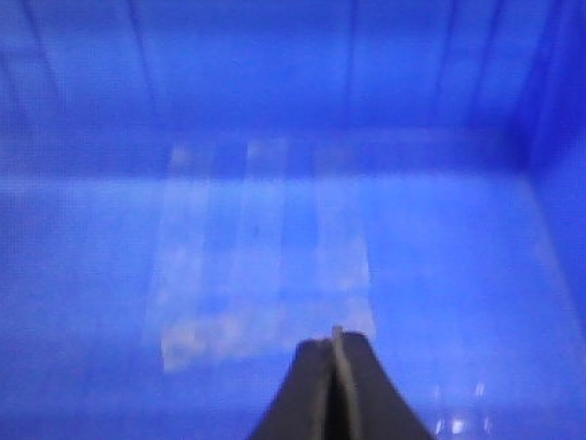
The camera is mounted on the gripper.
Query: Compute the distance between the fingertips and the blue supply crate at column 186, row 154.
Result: Roughly 14.8in.
